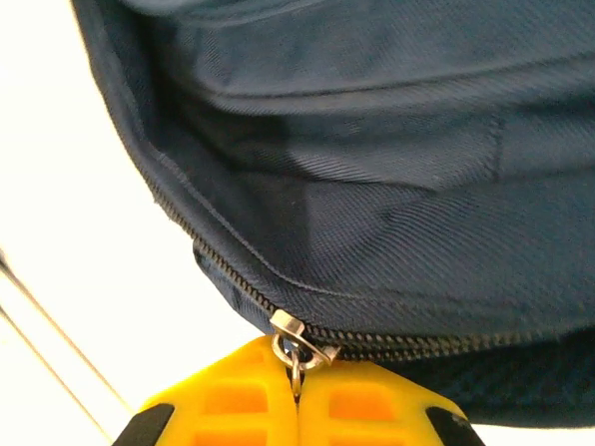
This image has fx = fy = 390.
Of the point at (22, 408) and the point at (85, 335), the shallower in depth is the point at (85, 335).
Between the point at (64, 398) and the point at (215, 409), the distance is 23 cm.
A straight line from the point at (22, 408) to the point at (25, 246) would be 11 cm long.
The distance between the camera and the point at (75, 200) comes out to 22 cm.
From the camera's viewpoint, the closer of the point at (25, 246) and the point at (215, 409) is the point at (215, 409).
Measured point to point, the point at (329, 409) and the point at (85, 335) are 21 cm apart.
